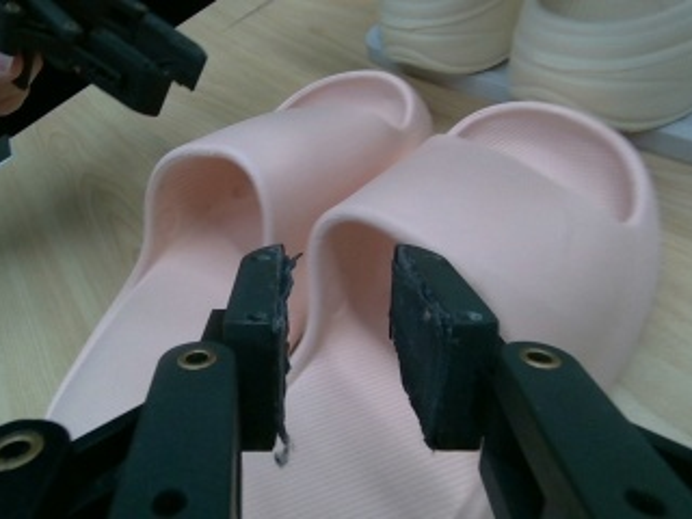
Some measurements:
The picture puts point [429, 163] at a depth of 174 millimeters.
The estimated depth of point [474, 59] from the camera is 273 millimeters.
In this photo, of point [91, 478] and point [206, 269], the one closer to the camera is point [91, 478].
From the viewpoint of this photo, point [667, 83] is 209 millimeters away.
